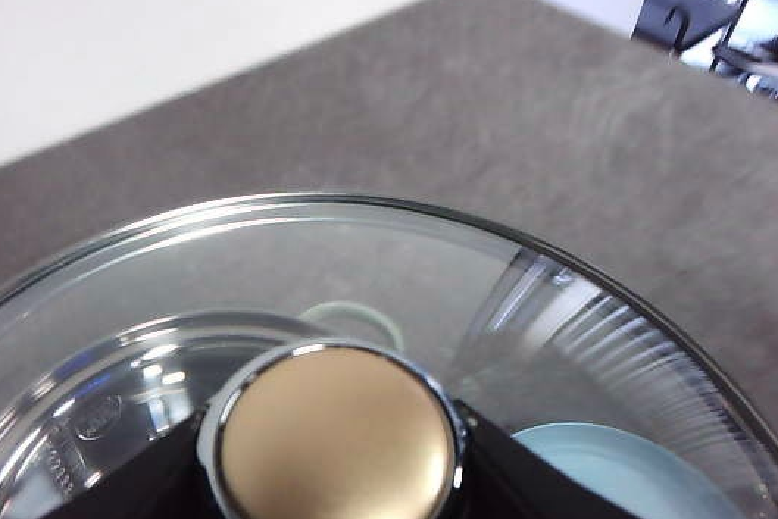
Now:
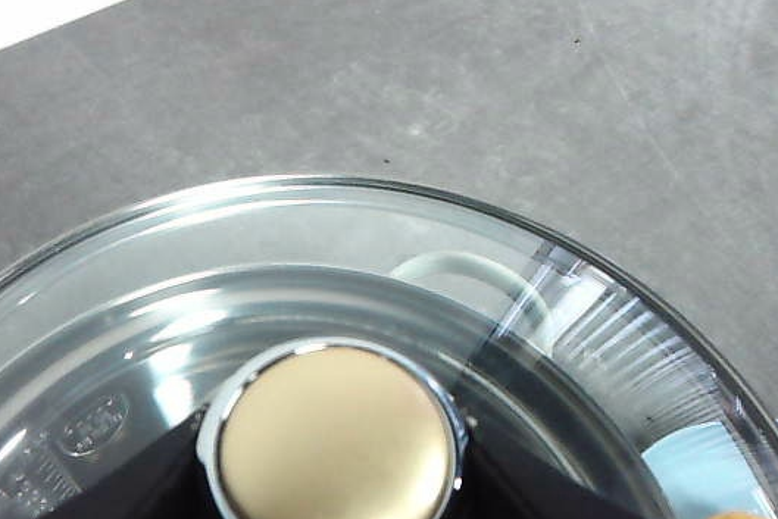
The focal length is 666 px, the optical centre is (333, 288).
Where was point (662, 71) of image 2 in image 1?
[539, 170]
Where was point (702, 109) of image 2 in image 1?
[567, 199]
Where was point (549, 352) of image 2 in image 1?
hidden
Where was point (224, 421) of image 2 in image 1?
moved
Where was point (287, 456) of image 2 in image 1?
moved
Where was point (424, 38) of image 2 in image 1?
[355, 147]
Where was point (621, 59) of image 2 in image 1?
[508, 162]
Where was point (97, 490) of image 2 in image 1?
on the gripper
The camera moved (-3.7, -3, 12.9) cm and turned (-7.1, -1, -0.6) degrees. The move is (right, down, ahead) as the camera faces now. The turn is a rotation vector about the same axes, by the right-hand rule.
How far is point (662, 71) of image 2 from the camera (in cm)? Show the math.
In image 1: (539, 170)
Lens distortion: small
With the camera's turn undone = (539, 170) rotated by (7.1, 1, 0.6) degrees = (560, 84)
Parallax in x = 560 − 662 = -102 px
Pixels from centre = 560 − 333 = 227 px
Depth = (focal length × move right − pixels from centre × move ahead) / parallax = (666 × (-3.7) − 227 × 12.9) / (-102) = (-2464.2 − 2928.3) / (-102) = -5392.5 / (-102) = 52.9 cm
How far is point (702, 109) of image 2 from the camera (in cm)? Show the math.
In image 1: (567, 199)
Lens distortion: small
With the camera's turn undone = (567, 199) rotated by (7.1, 1, 0.6) degrees = (588, 115)
Parallax in x = 588 − 702 = -114 px
Pixels from centre = 588 − 333 = 255 px
Depth = (focal length × move right − pixels from centre × move ahead) / parallax = (666 × (-3.7) − 255 × 12.9) / (-114) = (-2464.2 − 3289.5) / (-114) = -5753.7 / (-114) = 50.5 cm
